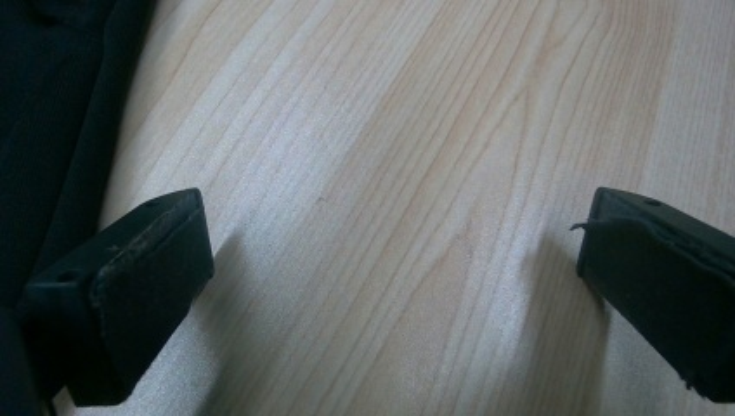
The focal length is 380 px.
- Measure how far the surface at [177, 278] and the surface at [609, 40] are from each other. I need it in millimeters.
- approximately 148 millimeters
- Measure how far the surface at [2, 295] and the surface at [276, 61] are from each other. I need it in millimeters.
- approximately 93 millimeters
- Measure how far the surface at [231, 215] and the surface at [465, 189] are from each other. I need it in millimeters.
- approximately 65 millimeters
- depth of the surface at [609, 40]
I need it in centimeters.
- approximately 12.6 centimeters
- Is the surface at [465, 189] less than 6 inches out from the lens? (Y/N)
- Y
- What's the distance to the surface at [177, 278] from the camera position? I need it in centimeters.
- approximately 7.1 centimeters
